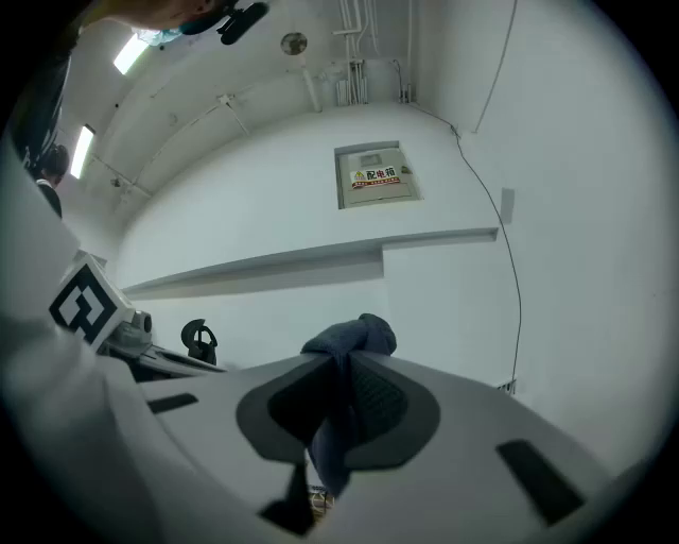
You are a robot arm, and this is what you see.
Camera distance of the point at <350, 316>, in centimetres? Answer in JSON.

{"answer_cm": 82.4}

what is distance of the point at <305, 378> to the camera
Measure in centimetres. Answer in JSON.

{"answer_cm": 7.2}

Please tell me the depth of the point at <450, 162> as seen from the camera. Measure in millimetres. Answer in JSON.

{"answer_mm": 810}

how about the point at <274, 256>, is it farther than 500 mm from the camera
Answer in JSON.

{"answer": true}

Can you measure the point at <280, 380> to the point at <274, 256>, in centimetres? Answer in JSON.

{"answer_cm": 86.2}

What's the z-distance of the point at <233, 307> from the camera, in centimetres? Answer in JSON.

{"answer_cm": 93.4}

